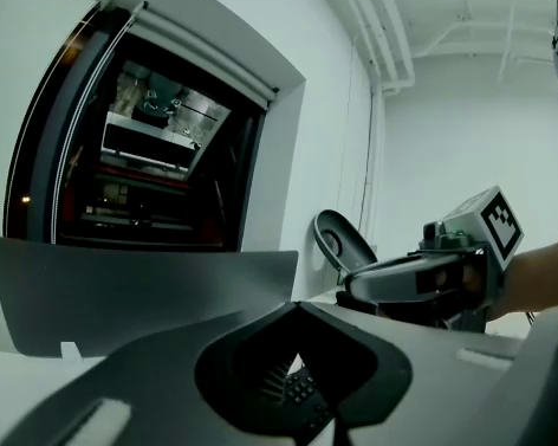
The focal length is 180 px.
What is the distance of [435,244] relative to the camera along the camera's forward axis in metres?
0.163

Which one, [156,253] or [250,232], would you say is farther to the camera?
[250,232]

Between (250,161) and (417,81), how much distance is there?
2347mm

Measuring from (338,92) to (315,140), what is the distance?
0.505m

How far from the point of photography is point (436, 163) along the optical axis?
1311 mm

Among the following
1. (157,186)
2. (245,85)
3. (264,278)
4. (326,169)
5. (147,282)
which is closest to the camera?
(147,282)

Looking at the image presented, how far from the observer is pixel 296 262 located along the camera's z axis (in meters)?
0.656

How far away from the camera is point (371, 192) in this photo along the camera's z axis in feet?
4.907

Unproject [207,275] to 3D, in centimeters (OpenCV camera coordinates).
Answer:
(-17.6, 12.7, 41.9)

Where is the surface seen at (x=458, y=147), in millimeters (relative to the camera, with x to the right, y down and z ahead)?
(1746, -739, 1155)

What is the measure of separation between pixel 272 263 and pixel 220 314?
0.218 m

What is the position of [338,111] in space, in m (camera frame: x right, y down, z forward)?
(0.368, -0.709, 0.969)

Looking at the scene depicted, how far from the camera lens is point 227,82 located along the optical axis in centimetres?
63.7

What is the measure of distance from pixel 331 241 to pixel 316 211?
8.76 inches

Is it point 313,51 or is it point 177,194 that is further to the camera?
point 177,194

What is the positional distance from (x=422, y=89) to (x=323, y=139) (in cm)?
187.5

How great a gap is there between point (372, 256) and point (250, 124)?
98.6 cm

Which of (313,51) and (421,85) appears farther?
(421,85)

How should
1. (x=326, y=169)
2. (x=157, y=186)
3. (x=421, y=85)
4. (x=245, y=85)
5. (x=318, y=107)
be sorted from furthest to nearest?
(x=421, y=85) > (x=157, y=186) > (x=326, y=169) > (x=318, y=107) > (x=245, y=85)

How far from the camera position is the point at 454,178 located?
119.5 centimetres

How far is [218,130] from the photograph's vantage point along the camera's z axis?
3.551 feet

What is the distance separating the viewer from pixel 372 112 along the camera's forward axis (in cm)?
152.2

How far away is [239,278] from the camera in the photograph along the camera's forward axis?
0.487m
